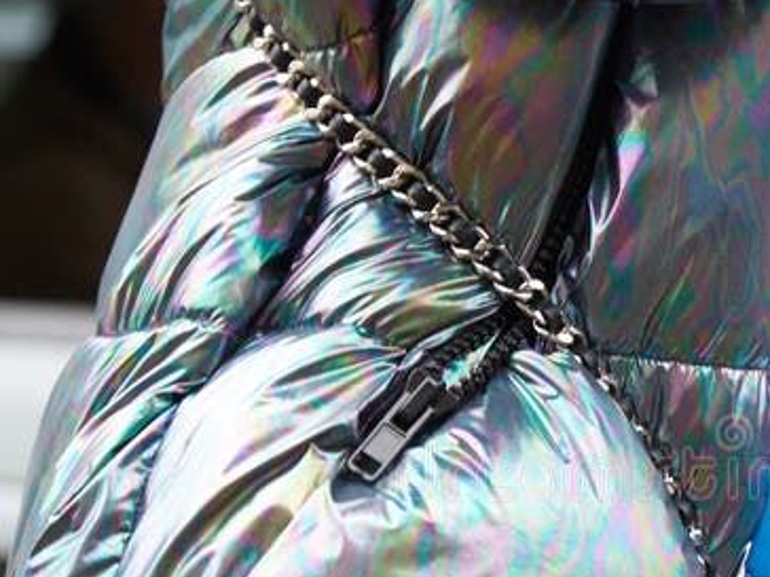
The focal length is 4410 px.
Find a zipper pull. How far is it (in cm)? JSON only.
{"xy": [400, 425], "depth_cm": 143.2}
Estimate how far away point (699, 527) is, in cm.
149.4
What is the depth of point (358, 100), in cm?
149.4
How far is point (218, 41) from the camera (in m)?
1.56
